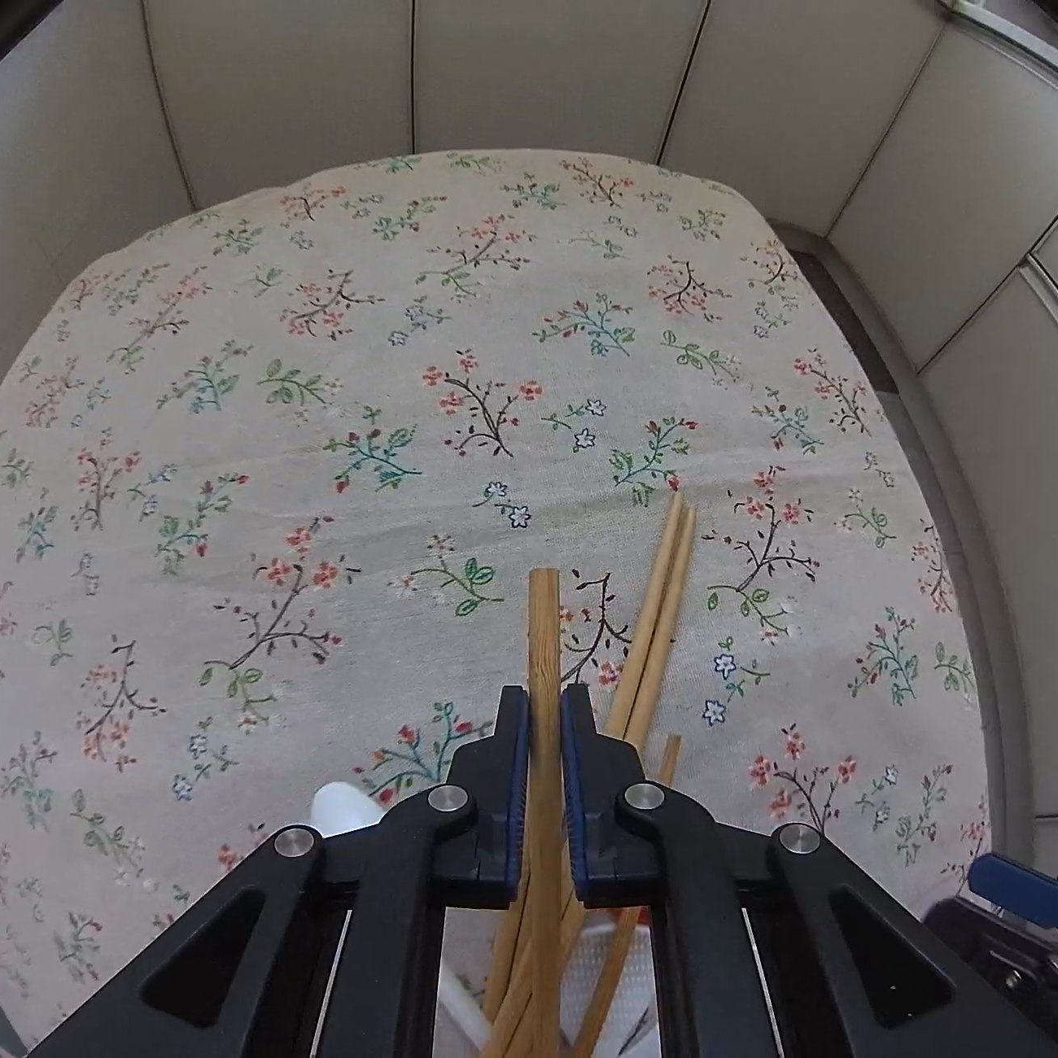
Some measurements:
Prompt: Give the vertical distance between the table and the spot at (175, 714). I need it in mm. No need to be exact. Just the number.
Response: 0

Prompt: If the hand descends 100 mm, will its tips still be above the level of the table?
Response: No

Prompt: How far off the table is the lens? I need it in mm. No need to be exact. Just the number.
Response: 174

